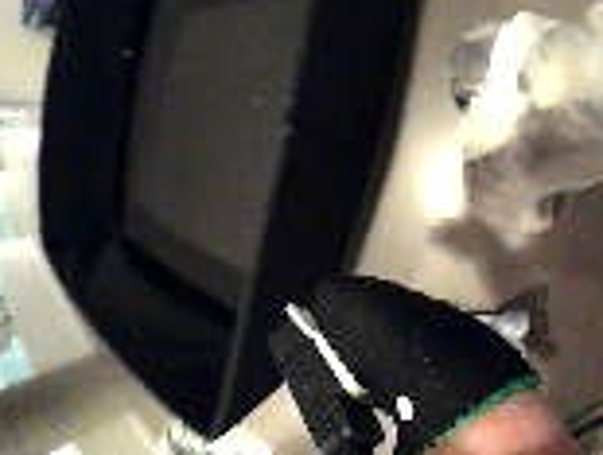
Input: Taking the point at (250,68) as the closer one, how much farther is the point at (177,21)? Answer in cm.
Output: 5.0
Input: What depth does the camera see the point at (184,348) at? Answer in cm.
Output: 24.4
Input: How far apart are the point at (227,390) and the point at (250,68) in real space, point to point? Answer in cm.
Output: 26.7
